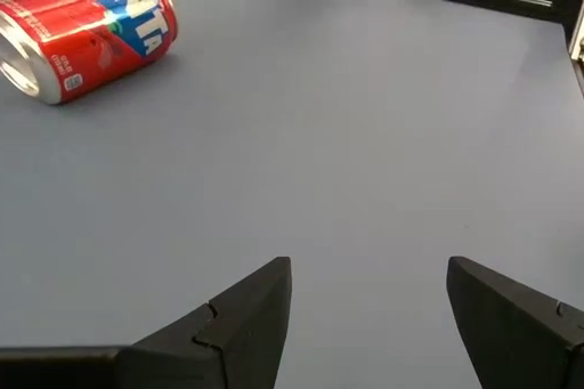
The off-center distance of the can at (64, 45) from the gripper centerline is 20.0 cm left.
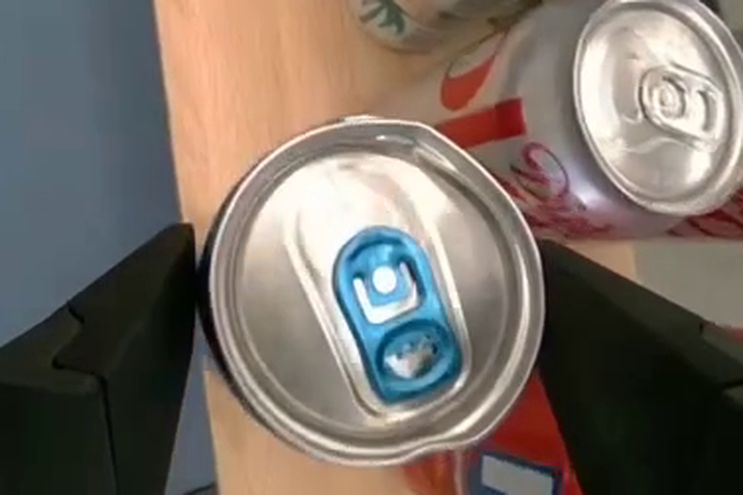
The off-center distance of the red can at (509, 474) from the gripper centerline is 4.1 cm right.
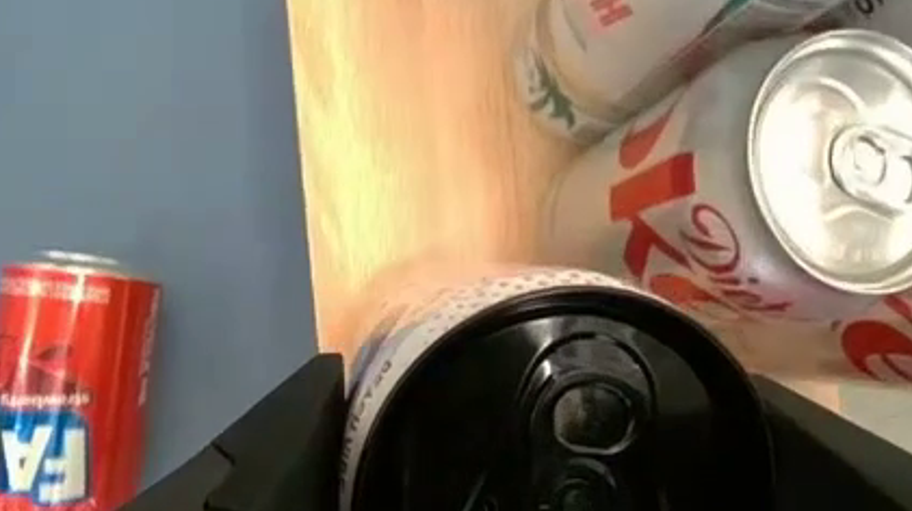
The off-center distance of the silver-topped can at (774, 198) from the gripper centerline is 4.4 cm right.
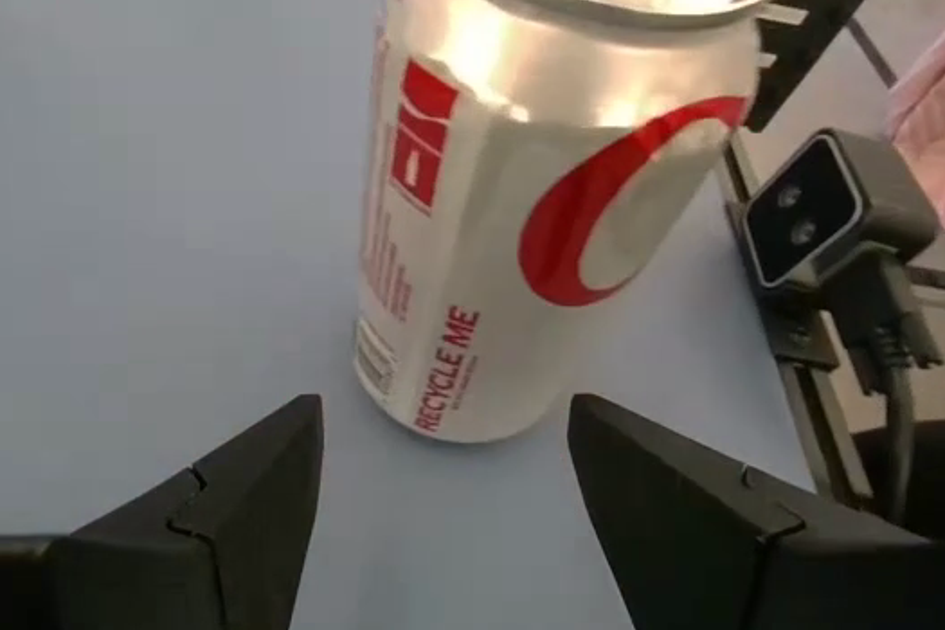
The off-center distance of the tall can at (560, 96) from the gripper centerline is 1.5 cm right.
